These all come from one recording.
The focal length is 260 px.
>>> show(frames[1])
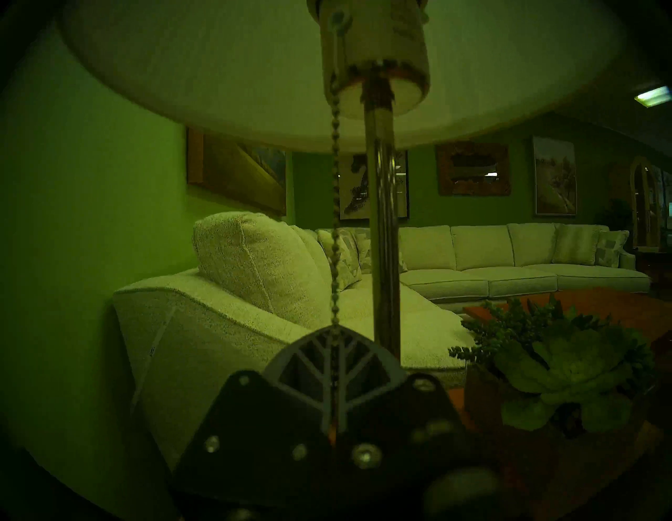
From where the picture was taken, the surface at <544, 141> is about 270.8 centimeters away.
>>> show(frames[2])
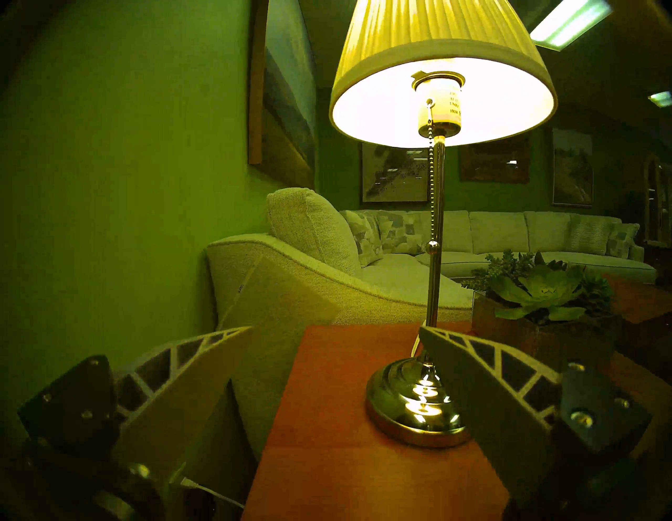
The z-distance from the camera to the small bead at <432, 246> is 27.8 centimeters.
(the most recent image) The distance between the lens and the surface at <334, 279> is 61.8 centimeters.
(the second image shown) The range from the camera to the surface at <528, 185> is 277.8 centimeters.
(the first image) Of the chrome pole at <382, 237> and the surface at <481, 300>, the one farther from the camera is the surface at <481, 300>.
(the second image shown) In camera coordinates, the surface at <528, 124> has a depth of 24.7 centimeters.
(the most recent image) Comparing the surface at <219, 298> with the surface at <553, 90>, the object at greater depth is the surface at <219, 298>.
